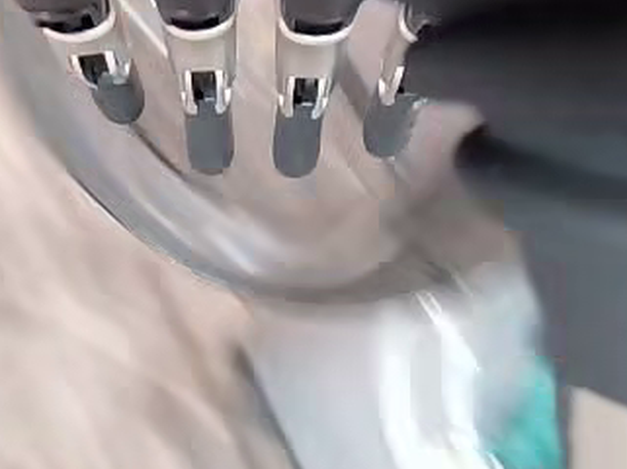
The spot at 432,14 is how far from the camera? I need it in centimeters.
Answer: Estimated at 6.2 centimeters.
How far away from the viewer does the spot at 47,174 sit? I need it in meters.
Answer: About 0.662 meters.
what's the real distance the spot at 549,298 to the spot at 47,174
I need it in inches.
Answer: It's about 26.6 inches.
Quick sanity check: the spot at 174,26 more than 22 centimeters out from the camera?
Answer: no
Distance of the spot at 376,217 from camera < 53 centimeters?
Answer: yes
